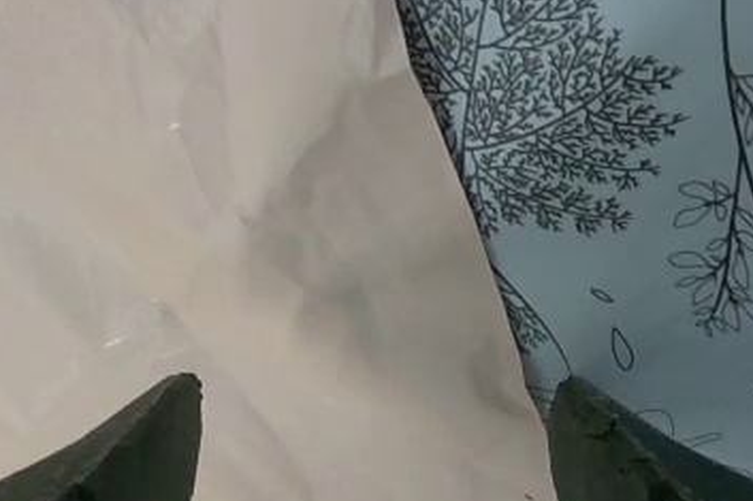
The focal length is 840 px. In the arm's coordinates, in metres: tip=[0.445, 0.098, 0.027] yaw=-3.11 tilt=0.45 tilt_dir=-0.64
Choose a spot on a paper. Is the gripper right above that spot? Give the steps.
Paper: at (73, 133)
Where the gripper would land: (398, 349)
Gap right in the image ≈ -0.066 m
Gap up in the image ≈ 0.034 m
Image right, in the arm's axes = (cos(yaw), sin(yaw)) = (cos(-3.11), sin(-3.11)) = (-1.000, -0.032)
Image up, in the arm's axes = (-sin(yaw), cos(yaw)) = (0.032, -1.000)
Move = gap right · image right + gap up · image up = -0.066 · (-1.000, -0.032) + 0.034 · (0.032, -1.000) = (0.067, -0.032) m
New position = tip + move = (0.445, 0.098) + (0.067, -0.032) = (0.512, 0.066) m
Distance to move = √(0.067² + (-0.032)²) = 0.074 m
Lined up (within 0.02 m)? 0.074 ≥ 0.02, so no
